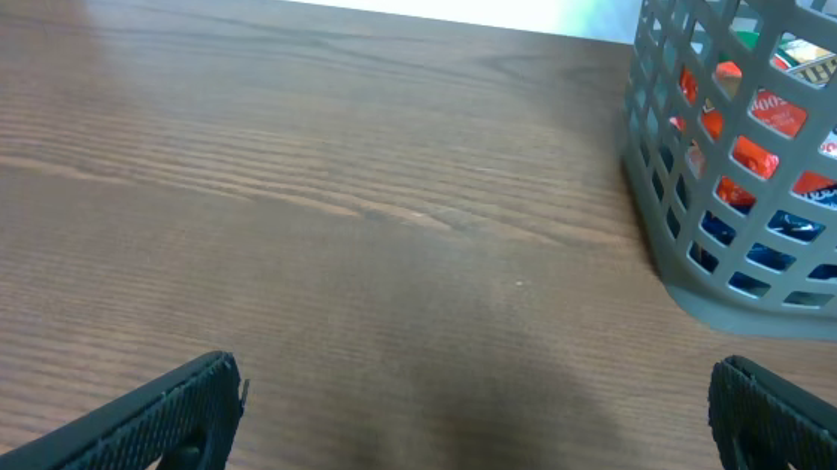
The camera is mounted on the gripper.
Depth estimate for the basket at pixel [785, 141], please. ~189 mm.
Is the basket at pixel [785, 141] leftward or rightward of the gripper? Right.
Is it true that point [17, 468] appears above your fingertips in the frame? No.
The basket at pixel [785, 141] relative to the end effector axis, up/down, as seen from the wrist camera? 13 mm up.
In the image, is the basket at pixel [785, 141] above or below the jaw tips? Above.
